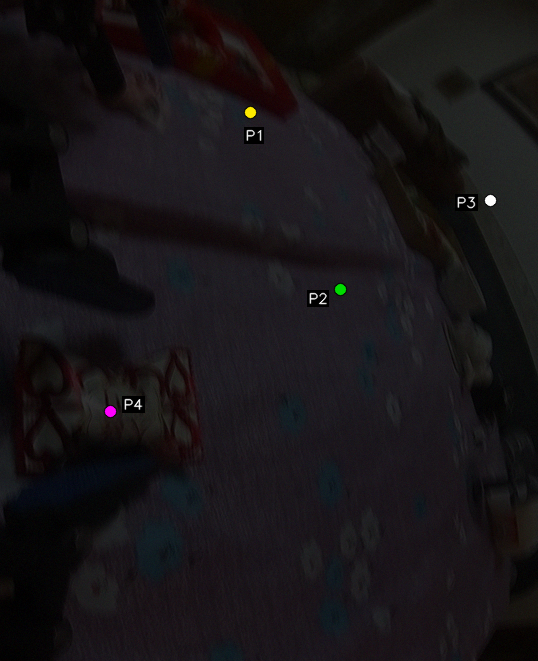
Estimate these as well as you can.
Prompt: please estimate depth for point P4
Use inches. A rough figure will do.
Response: 4

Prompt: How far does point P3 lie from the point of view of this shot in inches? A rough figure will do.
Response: 63

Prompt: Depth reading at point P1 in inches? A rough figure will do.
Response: 13

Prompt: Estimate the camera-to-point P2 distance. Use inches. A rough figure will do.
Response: 11

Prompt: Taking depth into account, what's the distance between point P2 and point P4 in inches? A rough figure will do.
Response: 9

